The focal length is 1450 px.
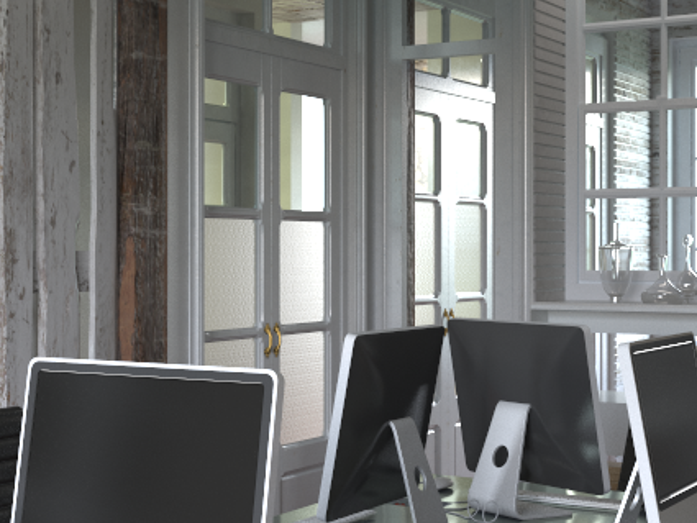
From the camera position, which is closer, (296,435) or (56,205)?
(56,205)

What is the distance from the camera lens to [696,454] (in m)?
3.17

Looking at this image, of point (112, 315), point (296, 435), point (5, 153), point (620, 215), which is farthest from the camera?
point (620, 215)

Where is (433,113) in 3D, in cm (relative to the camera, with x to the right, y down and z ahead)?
(36, -64, 635)

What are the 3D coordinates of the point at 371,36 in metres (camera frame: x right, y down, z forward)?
(0.09, -0.88, 5.71)

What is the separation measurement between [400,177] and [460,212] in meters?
1.03

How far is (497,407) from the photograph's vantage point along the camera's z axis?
149 inches

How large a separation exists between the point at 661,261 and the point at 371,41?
138 cm

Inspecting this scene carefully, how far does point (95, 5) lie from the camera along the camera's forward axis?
13.8ft

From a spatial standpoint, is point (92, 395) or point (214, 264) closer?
point (92, 395)

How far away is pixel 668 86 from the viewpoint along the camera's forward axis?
5574 millimetres

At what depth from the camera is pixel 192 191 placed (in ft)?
15.0

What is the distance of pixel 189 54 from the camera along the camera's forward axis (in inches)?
179

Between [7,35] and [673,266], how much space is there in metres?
2.80

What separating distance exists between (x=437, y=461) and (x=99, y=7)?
9.70 ft

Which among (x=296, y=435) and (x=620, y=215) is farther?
(x=620, y=215)

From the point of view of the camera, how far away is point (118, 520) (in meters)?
2.27

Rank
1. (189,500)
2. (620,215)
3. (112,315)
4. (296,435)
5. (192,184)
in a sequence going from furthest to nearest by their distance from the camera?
(620,215) > (296,435) > (192,184) > (112,315) > (189,500)

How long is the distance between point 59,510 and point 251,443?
1.23ft

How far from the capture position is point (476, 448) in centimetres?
392

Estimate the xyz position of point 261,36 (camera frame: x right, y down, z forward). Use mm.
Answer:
(-303, -782, 5048)

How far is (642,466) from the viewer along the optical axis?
289 centimetres

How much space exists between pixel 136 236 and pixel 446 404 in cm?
251
